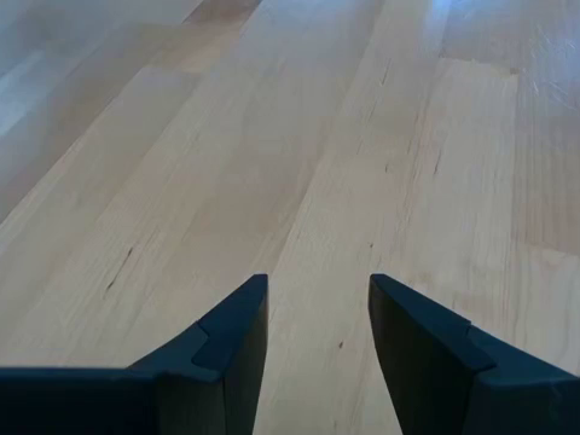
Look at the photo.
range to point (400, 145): 21 centimeters.
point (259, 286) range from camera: 9 centimeters.
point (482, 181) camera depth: 20 centimeters.
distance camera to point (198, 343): 6 centimeters.
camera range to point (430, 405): 7 centimeters.
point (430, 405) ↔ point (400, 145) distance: 16 centimeters.
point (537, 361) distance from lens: 6 centimeters.
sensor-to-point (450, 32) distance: 27 centimeters.
